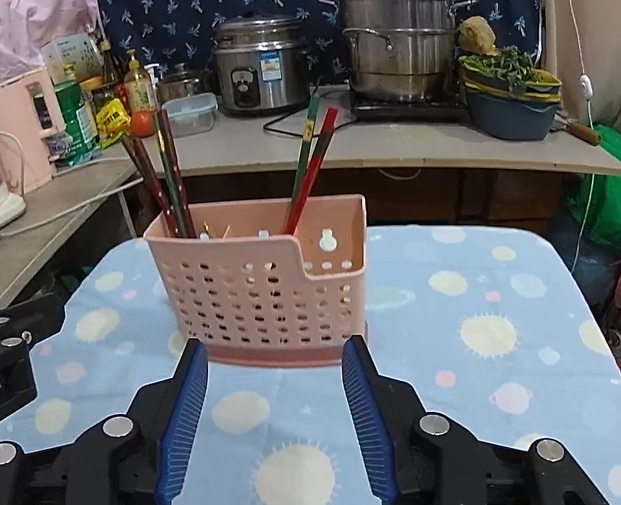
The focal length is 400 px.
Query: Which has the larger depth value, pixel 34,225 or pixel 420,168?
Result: Pixel 420,168
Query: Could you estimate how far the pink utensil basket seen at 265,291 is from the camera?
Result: ~33.0 cm
